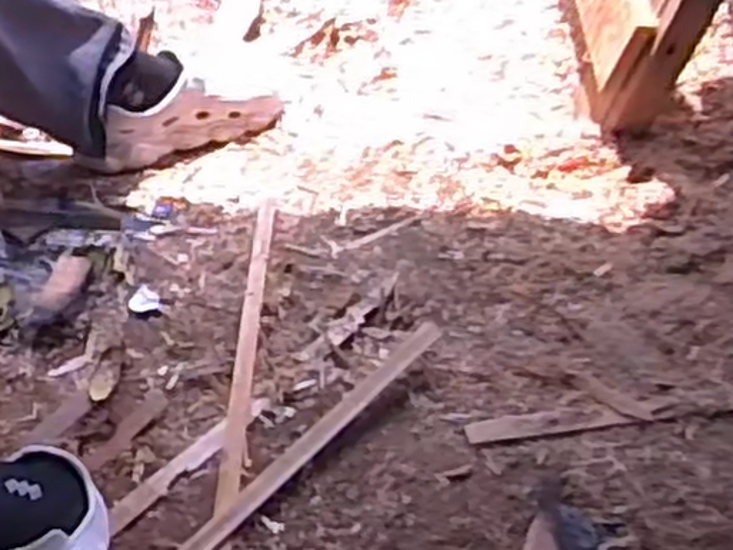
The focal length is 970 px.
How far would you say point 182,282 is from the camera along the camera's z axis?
41.93 inches

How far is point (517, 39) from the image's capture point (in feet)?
4.83

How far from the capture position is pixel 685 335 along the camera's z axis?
1.11m

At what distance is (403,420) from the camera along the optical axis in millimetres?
995

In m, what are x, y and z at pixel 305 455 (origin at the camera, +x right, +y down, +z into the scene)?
(-0.059, 0.174, 0.937)

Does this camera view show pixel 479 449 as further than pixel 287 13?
No

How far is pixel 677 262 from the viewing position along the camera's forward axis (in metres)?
1.17

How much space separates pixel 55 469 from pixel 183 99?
1.851ft

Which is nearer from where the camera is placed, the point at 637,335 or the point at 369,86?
the point at 637,335

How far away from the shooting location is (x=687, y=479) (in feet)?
3.33

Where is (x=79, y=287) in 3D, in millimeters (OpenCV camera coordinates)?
(-310, 10, 1023)

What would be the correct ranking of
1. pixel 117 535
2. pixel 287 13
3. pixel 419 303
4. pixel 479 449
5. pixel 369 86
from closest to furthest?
pixel 117 535 < pixel 479 449 < pixel 419 303 < pixel 369 86 < pixel 287 13

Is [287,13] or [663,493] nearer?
[663,493]

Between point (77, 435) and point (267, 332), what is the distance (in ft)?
0.76

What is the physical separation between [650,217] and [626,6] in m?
0.23

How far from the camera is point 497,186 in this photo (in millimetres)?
1220

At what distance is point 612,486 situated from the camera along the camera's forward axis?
985mm

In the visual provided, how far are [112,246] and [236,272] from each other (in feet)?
0.47

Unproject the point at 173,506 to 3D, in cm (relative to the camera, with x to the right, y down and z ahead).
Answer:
(-18.0, 21.8, 88.4)

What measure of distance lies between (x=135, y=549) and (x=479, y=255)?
0.52m

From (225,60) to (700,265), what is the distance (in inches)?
29.70

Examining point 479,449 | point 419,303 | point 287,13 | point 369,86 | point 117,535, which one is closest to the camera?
point 117,535

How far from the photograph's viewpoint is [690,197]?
3.988ft
